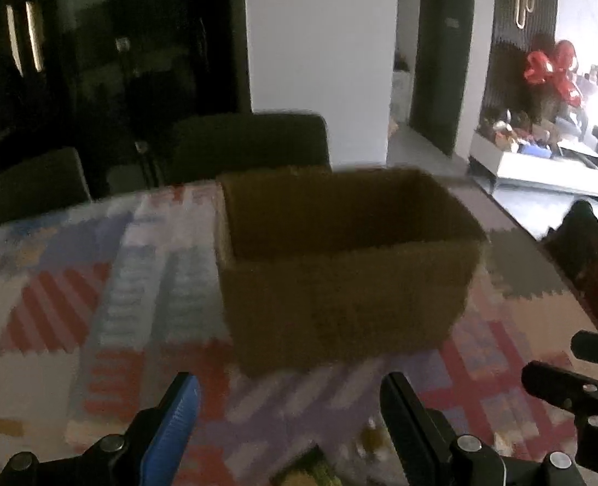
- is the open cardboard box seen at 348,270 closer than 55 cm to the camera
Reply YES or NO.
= YES
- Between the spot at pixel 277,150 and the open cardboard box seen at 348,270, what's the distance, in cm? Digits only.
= 52.5
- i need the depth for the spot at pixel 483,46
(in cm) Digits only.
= 191.9
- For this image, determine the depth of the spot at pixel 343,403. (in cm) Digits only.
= 29.8
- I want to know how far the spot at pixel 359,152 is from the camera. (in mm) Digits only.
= 1502
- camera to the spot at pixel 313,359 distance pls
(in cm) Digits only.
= 31.8
